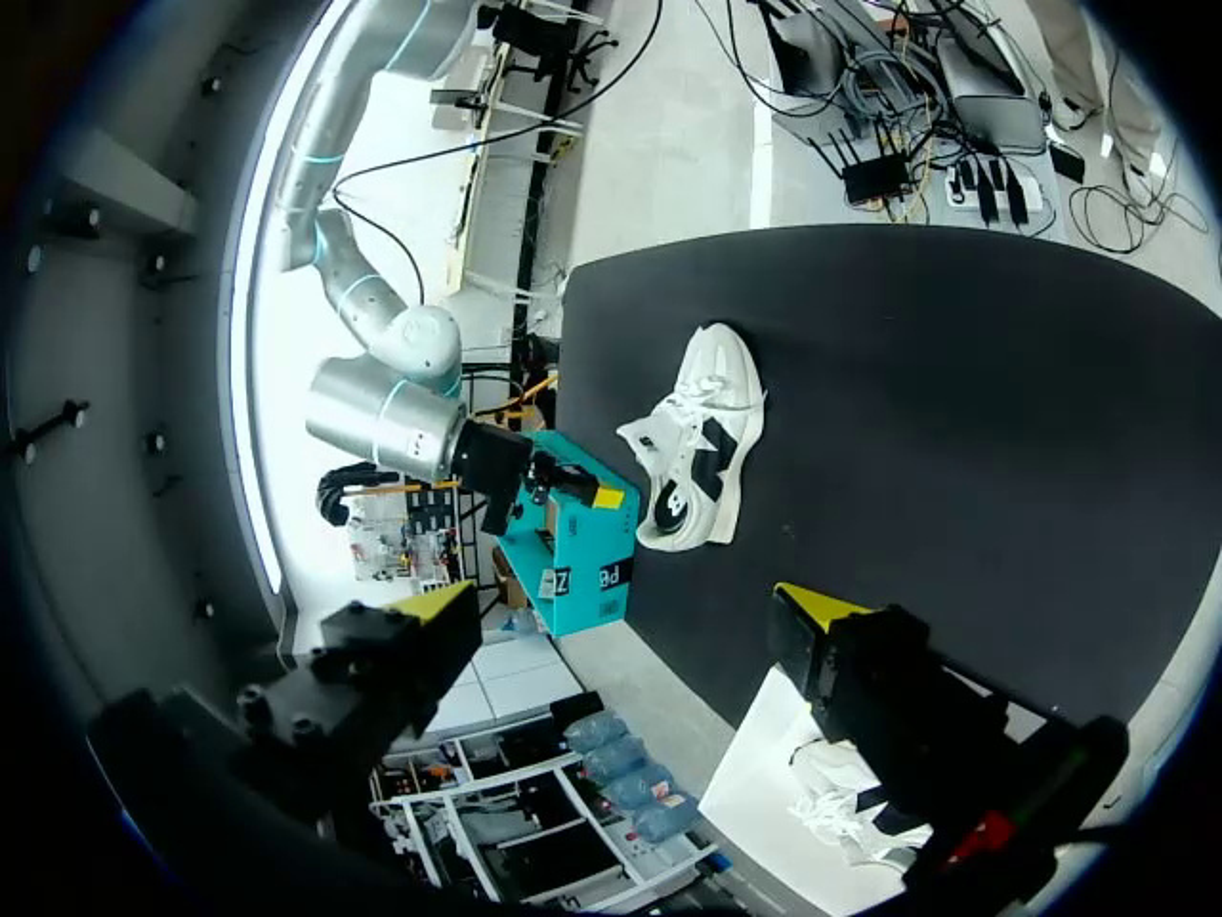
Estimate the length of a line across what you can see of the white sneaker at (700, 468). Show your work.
True span ≈ 23.1 cm
Edges: (681, 368), (715, 542)
Apparent span = sqrt((715 - 681)^2 + (542 - 368)^2) = 177 px
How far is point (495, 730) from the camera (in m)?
2.328
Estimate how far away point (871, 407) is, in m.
0.337
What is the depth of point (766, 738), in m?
0.329
